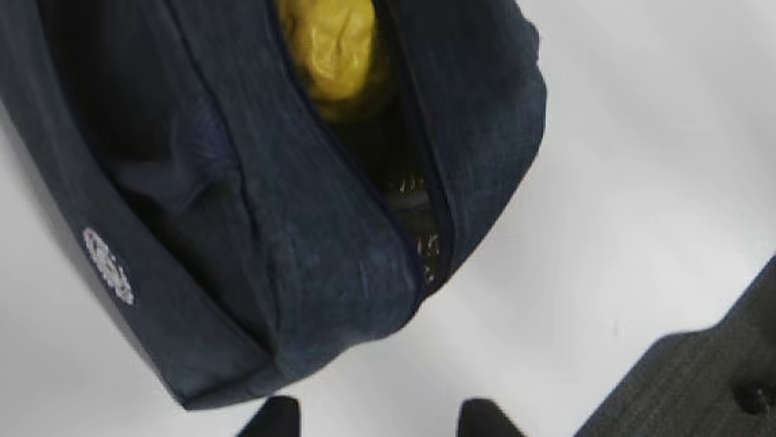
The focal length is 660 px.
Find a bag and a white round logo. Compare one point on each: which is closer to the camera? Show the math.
Bag: at (262, 236), depth ~ 16.4 cm
White round logo: at (103, 256), depth ~ 25.5 cm
Depths: 16.4 < 25.5
Closer to the camera: bag
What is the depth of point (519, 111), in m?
0.22
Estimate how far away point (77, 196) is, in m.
0.25
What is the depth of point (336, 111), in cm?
26.4
